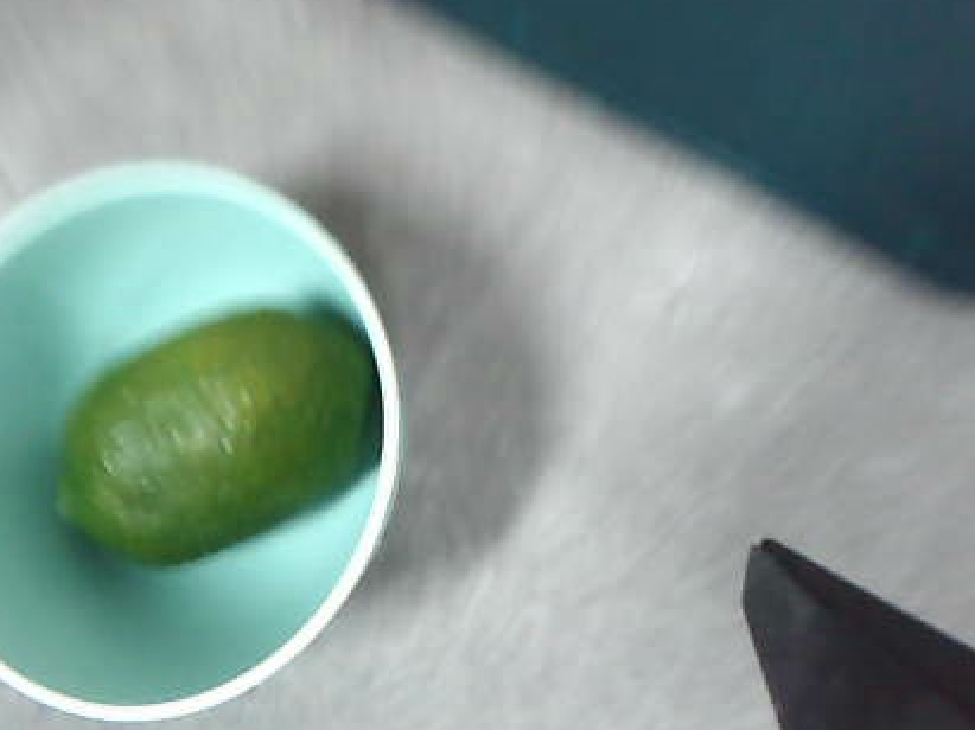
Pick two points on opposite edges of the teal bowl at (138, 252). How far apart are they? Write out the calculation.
Real span ≈ 12.2 cm
Edges: (147, 164), (147, 719)
Span in the image = 719 − 164 = 555 px
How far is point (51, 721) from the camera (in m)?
0.29
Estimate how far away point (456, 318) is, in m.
0.28
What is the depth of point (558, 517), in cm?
25.9
